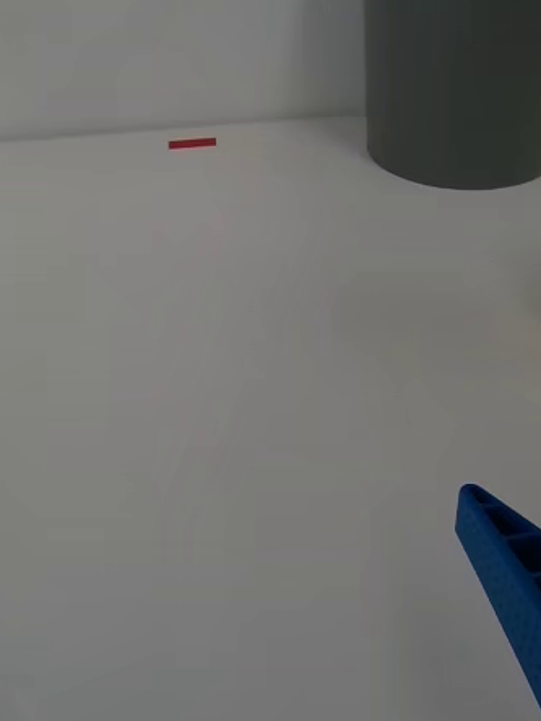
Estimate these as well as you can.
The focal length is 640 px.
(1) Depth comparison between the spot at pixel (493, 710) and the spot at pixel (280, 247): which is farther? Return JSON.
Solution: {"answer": "spot at pixel (280, 247)"}
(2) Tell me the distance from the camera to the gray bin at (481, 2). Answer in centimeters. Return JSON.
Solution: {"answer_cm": 41.6}
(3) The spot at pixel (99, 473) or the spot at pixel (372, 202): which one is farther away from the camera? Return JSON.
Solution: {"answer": "spot at pixel (372, 202)"}
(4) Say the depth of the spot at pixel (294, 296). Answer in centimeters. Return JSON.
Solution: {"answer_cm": 40.9}
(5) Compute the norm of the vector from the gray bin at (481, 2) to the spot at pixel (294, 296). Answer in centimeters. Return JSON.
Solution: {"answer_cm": 23.1}
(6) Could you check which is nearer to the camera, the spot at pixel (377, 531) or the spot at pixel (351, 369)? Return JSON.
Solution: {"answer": "spot at pixel (377, 531)"}
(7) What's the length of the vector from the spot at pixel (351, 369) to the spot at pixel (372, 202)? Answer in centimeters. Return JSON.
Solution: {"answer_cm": 20.2}
